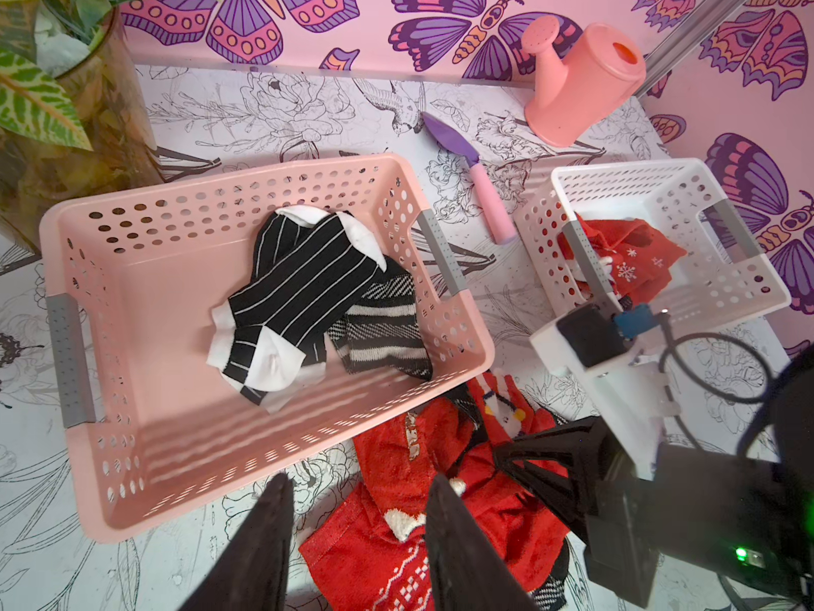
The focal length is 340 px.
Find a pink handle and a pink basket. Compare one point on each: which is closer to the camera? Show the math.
Pink handle: at (498, 221), depth ≈ 42.6 cm
Pink basket: at (146, 253), depth ≈ 31.1 cm
Depths: 31.1 < 42.6
Closer: pink basket
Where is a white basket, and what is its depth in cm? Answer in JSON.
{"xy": [716, 294], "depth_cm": 48.5}
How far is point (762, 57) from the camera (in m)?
0.528
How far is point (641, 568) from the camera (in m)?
0.183
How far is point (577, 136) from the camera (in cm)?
53.9
